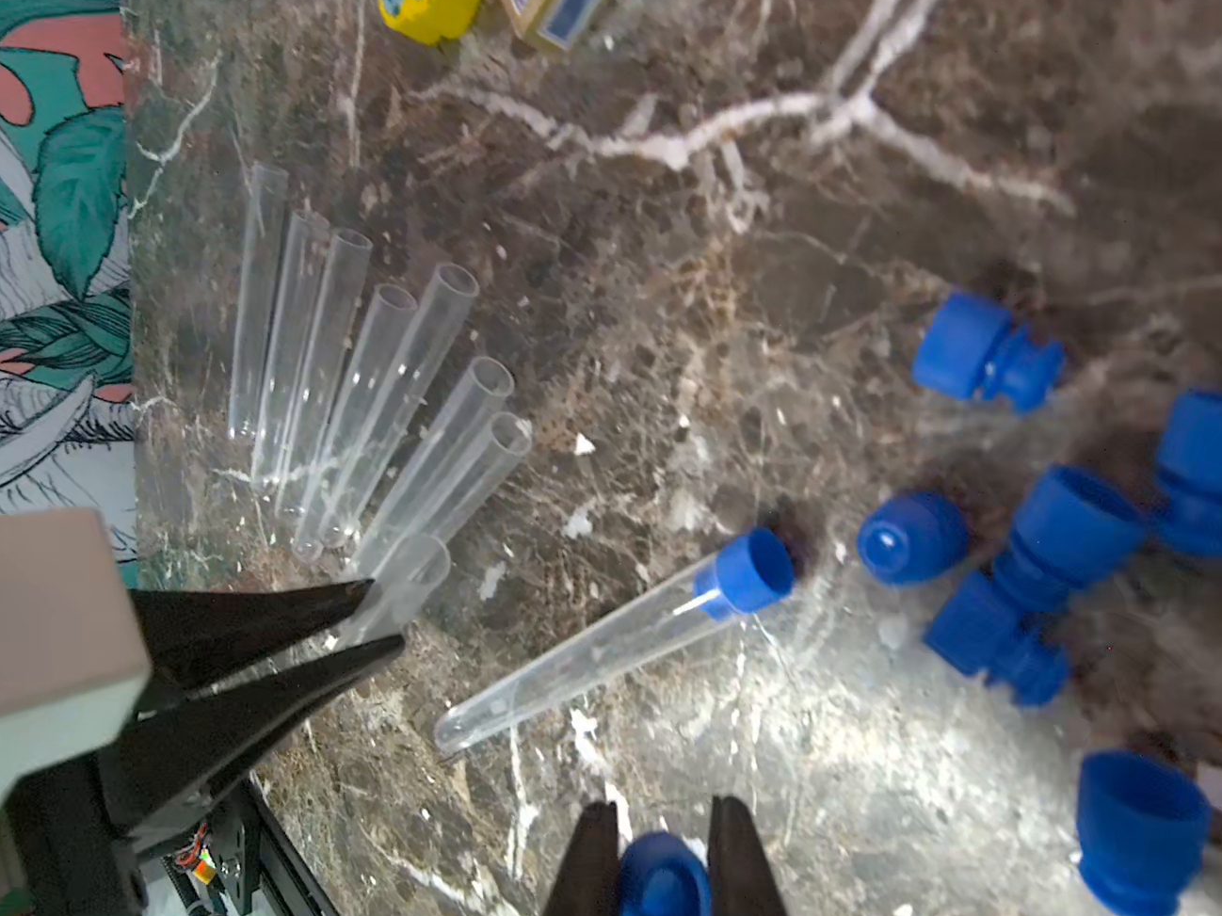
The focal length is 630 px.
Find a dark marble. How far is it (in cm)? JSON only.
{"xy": [1204, 126], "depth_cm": 9.4}
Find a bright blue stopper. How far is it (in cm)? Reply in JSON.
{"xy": [916, 534], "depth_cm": 10.7}
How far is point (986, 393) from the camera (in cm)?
10.4
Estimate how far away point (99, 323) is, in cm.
61.4
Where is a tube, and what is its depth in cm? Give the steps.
Position in the image: (263, 235)
Edge pixels: (244, 436), (270, 166)
Span in pixels = sqrt((270 - 244)^2 + (436 - 166)^2) = 271 px
Physical span: about 14.3 cm
Depth = focal length * physical span / span in pixels = 630 * 14.3 / 271 = 33.2 cm
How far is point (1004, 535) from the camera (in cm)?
11.4
